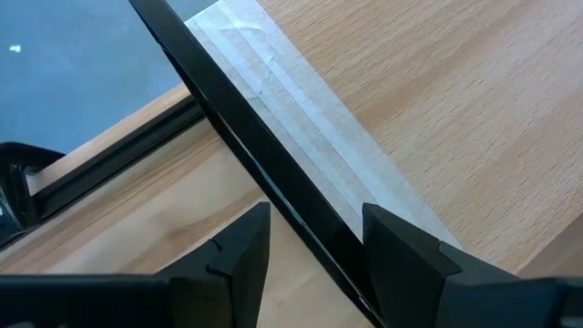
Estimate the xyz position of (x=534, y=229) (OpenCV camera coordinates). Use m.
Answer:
(0.117, 0.031, 0.141)

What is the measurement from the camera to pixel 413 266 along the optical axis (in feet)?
0.226

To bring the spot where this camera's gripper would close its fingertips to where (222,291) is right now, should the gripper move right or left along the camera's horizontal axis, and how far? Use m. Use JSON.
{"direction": "left", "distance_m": 0.023}

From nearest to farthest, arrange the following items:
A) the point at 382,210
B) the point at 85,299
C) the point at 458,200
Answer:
the point at 85,299, the point at 382,210, the point at 458,200

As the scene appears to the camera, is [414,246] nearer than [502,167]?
Yes

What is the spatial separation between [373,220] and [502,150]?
104mm

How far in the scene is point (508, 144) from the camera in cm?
15.0

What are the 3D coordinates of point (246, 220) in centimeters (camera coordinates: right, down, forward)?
(-1.4, 1.6, 8.7)

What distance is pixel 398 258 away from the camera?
0.076 meters

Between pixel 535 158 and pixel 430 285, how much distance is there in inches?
5.16

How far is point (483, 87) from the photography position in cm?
15.6

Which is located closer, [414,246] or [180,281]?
[180,281]

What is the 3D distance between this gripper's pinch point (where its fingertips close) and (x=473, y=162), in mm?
92

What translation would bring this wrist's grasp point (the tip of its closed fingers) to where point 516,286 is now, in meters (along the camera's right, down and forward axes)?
(0.022, -0.002, -0.068)

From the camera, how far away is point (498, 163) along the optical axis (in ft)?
0.487

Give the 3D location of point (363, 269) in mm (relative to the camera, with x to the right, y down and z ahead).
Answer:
(24, 36, 103)

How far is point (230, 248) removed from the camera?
0.070 metres

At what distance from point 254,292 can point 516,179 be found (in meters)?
0.143

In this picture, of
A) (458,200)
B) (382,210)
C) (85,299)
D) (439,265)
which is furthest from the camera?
(458,200)

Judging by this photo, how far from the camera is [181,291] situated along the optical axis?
0.036 meters

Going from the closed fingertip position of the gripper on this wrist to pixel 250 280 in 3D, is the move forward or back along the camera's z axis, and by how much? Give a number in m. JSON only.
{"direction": "back", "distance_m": 0.037}

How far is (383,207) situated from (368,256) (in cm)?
5.0

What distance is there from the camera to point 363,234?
0.322 ft

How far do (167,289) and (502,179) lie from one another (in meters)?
0.165

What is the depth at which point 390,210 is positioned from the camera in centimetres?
14.0

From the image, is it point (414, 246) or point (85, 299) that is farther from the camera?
point (414, 246)

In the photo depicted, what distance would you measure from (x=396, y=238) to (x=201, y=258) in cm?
4.9
